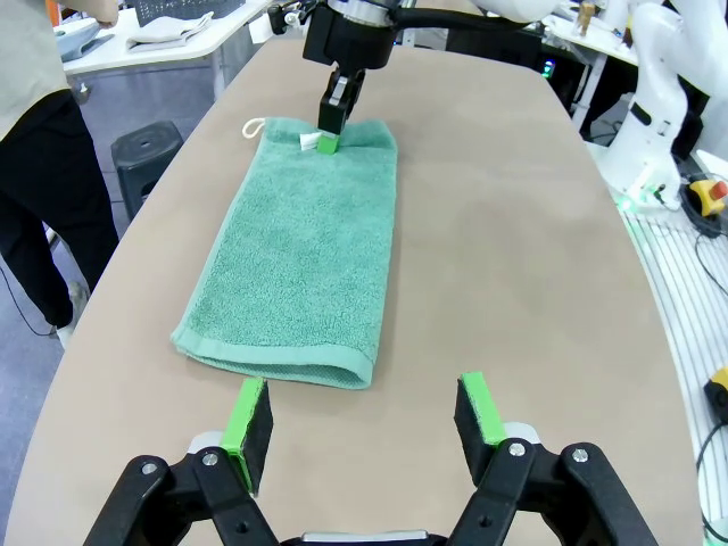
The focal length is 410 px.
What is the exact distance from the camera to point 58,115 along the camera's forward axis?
59.1cm

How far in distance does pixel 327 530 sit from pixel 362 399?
0.104 meters

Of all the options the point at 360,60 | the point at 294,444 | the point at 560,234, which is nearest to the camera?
the point at 294,444

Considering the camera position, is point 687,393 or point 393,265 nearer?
point 393,265

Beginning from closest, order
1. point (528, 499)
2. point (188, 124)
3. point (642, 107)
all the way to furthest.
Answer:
1. point (528, 499)
2. point (642, 107)
3. point (188, 124)

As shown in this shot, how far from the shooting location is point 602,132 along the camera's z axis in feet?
7.488

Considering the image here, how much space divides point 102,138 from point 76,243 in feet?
5.674

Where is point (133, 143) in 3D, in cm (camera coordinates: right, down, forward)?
(-83.8, -50.4, 129.7)

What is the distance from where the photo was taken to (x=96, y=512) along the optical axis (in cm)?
22.9

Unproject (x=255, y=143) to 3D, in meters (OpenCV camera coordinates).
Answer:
(-0.141, -0.182, 0.514)

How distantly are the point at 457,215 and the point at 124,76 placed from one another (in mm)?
3348

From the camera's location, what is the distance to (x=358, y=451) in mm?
284

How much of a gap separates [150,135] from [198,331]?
132.0 cm

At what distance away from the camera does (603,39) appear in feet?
4.967

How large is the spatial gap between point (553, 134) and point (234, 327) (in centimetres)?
56.1

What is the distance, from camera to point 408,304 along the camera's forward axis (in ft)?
1.206

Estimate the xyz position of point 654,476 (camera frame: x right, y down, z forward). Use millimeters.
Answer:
(257, 171, 268)

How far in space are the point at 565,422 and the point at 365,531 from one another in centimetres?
18.4

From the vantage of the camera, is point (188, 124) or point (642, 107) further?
point (188, 124)

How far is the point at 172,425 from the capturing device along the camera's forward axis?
0.928ft

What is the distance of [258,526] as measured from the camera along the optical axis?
0.074m

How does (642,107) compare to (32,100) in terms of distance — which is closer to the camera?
(32,100)

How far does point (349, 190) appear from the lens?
45.6cm
